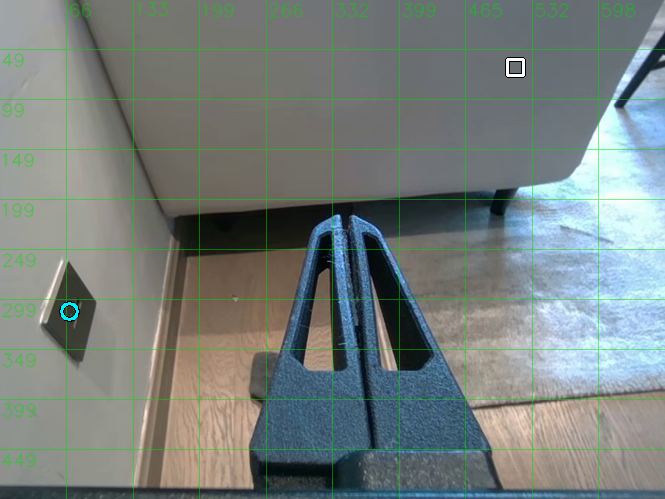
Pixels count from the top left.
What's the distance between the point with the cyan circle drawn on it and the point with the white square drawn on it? 73.5 cm
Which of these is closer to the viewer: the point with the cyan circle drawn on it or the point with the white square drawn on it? The point with the cyan circle drawn on it
